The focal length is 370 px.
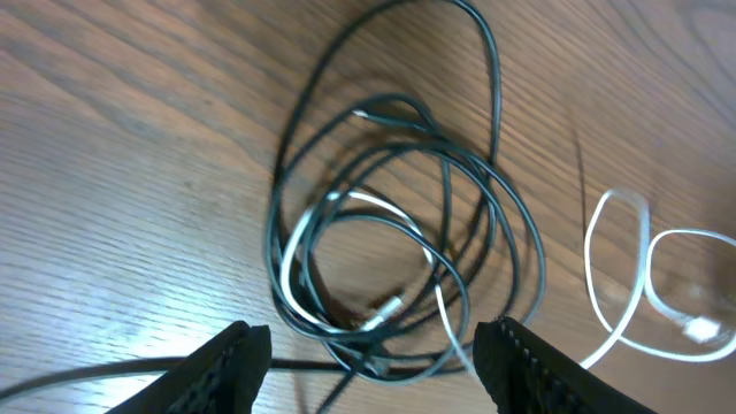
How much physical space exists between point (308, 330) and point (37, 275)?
13.2cm

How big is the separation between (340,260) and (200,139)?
0.102 metres

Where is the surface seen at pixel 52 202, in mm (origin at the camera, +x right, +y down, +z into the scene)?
(-148, -2, 172)

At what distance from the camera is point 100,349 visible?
188mm

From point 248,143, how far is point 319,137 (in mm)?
38

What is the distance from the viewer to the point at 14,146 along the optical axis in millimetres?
164

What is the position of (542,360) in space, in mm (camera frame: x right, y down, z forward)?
(31, 28, 67)

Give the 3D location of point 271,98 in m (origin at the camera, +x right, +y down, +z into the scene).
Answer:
(-0.053, -0.058, 0.198)

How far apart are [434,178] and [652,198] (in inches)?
8.36

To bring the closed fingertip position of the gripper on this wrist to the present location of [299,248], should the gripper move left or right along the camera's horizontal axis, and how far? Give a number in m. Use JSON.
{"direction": "left", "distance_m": 0.040}

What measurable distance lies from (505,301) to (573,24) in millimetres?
202

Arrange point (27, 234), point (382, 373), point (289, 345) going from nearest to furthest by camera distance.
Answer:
point (27, 234) → point (289, 345) → point (382, 373)

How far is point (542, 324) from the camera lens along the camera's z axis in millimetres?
292

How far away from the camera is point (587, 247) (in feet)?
0.970

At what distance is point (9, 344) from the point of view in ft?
0.573

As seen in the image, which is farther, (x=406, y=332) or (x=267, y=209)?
(x=406, y=332)

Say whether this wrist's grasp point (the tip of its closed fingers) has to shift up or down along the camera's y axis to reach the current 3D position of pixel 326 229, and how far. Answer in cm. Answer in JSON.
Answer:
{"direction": "up", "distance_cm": 2.1}

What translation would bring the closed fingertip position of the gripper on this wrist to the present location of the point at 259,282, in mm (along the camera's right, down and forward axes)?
(-62, 9, 115)

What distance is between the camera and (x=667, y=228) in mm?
326

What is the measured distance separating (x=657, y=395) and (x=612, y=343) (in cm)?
9.8

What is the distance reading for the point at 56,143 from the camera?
169 millimetres

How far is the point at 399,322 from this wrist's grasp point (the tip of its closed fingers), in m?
0.153

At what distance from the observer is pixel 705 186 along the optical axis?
33.5cm

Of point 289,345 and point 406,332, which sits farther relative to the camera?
point 406,332

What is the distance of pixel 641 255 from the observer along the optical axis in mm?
319

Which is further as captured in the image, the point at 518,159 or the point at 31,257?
the point at 518,159

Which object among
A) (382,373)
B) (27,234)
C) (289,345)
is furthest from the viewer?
(382,373)
